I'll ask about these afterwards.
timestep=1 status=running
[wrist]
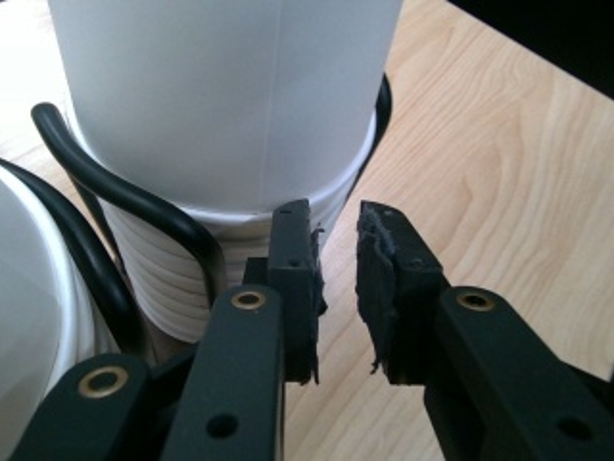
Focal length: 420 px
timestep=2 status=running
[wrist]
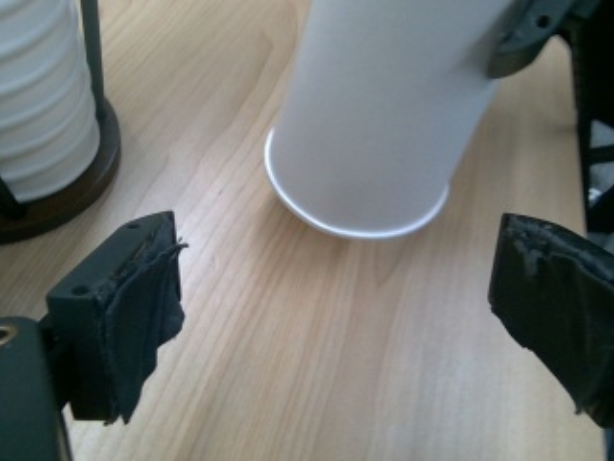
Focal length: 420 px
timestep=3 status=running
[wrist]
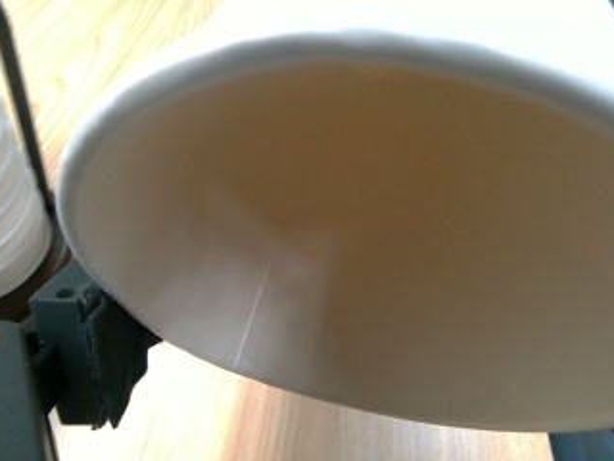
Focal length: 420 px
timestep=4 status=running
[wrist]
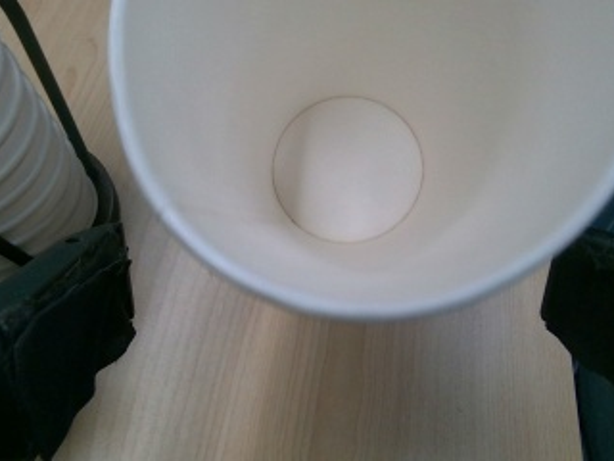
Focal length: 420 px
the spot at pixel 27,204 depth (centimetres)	18.0
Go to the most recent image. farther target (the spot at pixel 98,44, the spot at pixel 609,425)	spot at pixel 98,44
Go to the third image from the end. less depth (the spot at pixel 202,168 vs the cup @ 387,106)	cup @ 387,106
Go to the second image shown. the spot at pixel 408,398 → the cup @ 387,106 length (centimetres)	12.7
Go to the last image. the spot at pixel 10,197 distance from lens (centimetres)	16.9
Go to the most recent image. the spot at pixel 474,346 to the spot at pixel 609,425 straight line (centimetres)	7.5
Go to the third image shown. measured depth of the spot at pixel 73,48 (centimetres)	32.5
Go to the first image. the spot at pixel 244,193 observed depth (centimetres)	9.1
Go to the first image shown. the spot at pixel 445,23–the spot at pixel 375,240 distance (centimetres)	38.2
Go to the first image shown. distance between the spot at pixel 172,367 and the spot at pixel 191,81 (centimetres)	5.1
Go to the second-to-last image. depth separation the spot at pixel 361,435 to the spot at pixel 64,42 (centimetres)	12.4
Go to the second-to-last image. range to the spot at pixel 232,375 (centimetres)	20.4
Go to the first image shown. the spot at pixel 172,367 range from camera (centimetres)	6.4
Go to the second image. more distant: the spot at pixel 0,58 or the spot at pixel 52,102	spot at pixel 52,102
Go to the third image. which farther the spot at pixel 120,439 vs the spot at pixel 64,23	spot at pixel 64,23
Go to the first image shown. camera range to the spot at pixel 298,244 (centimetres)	7.9
